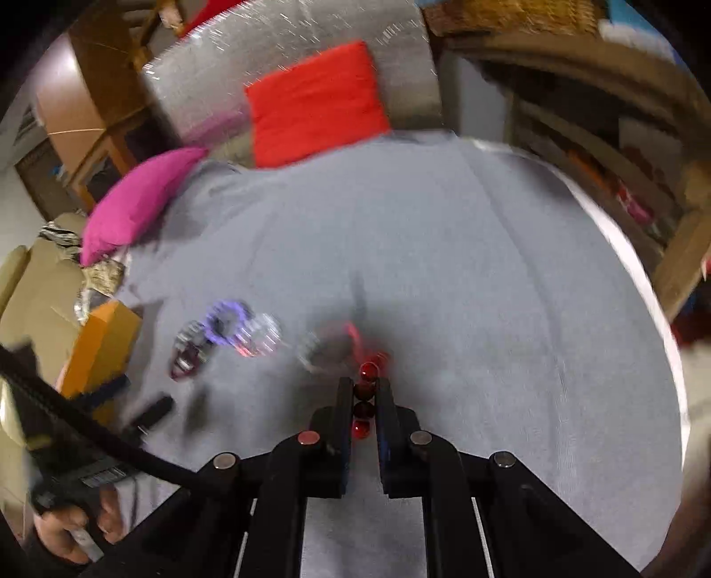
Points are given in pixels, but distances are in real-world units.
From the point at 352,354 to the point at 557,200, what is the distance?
0.35 metres

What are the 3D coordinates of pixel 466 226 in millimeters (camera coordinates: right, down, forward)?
(125, -102, 290)

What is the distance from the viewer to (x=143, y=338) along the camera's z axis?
354 millimetres

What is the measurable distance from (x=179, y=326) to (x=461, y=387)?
1.210ft

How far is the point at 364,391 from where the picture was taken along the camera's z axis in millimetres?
122

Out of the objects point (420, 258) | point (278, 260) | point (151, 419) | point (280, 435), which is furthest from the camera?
point (278, 260)

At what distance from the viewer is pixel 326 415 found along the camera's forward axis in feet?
0.32

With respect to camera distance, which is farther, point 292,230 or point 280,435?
point 292,230

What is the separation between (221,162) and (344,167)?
1.256 feet

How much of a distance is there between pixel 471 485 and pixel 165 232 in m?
0.74

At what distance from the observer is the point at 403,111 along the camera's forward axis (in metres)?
0.70

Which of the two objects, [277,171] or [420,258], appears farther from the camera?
[277,171]

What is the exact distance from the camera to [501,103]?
63.6cm

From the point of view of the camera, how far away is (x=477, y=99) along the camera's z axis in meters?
0.66

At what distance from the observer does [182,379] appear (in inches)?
10.73

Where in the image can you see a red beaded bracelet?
(366, 371)

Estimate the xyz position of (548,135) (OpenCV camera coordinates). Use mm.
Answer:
(609, -574, 582)

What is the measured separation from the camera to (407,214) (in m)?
0.33
